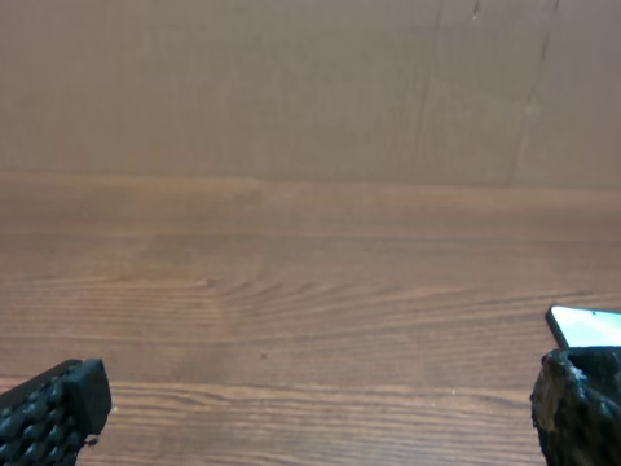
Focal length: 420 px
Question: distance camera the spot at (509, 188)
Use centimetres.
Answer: 62 cm

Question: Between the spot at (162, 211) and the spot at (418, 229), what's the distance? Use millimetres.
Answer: 315 mm

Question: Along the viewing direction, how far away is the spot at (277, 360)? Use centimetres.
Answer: 32 cm

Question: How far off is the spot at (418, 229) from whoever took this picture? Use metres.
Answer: 0.50 m

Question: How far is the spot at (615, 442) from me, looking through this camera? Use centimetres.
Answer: 7 cm

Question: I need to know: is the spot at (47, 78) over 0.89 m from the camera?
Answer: No

